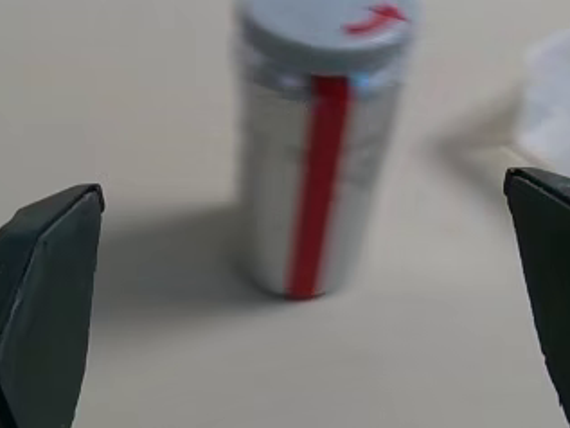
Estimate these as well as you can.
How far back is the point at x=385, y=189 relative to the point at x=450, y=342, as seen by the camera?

45 millimetres

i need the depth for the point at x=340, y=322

261 millimetres

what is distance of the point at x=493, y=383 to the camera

251 millimetres

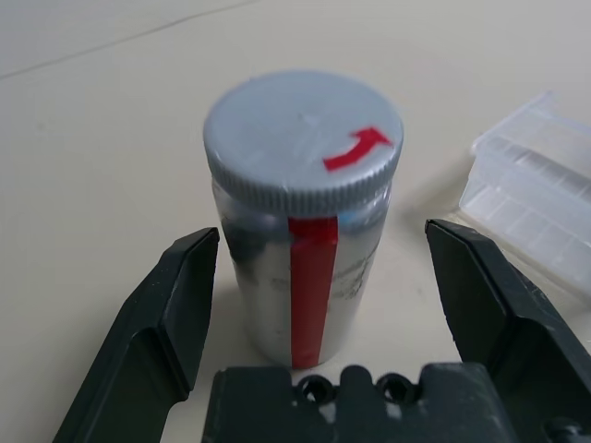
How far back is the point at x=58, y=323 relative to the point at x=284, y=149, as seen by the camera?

92 millimetres

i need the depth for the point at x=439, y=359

168 millimetres

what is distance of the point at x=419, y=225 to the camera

217 millimetres

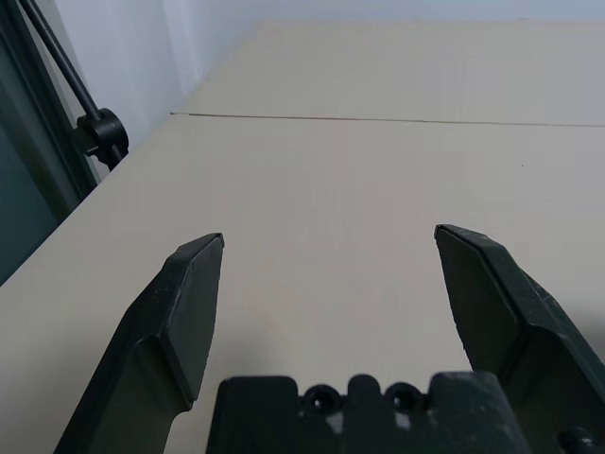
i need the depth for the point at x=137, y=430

73 millimetres

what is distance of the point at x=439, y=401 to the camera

60 millimetres

